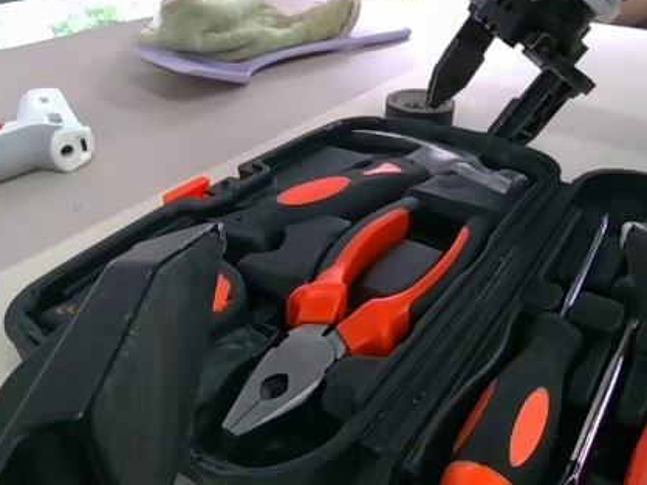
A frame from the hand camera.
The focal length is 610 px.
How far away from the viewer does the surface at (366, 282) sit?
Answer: Around 23.8 cm.
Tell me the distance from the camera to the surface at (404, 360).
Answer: Close to 19.0 cm.
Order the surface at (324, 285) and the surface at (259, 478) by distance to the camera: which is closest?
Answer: The surface at (259, 478) is nearer.
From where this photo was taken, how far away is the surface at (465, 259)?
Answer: I'd say 23.8 cm.
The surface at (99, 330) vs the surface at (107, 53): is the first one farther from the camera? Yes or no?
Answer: No
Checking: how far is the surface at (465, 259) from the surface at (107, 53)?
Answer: Roughly 47.4 cm.
